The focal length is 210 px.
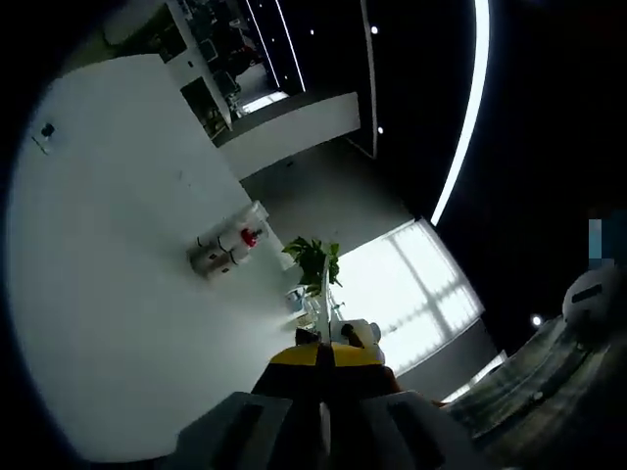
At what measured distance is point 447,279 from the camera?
241.8 cm

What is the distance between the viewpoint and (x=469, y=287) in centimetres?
230.8

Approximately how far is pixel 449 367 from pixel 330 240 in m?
2.388

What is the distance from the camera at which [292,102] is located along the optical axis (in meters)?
2.387

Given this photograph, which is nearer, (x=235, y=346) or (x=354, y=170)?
(x=235, y=346)

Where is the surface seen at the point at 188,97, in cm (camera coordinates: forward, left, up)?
(180.2, 183.5, 205.7)

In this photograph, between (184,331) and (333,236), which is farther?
(333,236)

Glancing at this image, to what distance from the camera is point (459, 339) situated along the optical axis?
2.037m

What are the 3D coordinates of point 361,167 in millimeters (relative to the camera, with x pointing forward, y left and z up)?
(3373, -681, 1390)

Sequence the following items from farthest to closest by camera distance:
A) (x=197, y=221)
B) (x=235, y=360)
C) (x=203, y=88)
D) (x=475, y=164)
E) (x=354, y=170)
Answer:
(x=354, y=170) → (x=203, y=88) → (x=475, y=164) → (x=197, y=221) → (x=235, y=360)

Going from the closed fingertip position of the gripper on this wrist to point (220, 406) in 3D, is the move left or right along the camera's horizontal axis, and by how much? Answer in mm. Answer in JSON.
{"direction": "left", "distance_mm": 31}

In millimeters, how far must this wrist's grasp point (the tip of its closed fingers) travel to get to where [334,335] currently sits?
175

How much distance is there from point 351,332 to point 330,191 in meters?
3.127

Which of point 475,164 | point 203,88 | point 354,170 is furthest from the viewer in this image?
point 354,170

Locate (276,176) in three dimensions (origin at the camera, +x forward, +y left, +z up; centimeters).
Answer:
(350.7, 82.8, 127.8)

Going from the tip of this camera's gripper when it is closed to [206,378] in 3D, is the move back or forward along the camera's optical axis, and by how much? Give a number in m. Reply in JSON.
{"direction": "forward", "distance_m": 0.109}

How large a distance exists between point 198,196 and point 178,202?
13.2cm

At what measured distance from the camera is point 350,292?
2.585 meters

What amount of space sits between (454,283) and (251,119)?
141.27 inches

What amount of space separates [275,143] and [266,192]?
3.255 ft

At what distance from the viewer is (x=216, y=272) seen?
39.2cm

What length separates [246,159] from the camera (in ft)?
8.536

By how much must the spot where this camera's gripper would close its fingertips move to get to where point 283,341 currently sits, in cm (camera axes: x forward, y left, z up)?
(53.7, 13.4, -27.5)

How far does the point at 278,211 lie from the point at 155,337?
3.135 metres

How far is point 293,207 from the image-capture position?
320.0cm

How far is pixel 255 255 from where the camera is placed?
2.825ft

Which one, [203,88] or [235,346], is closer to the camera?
[235,346]
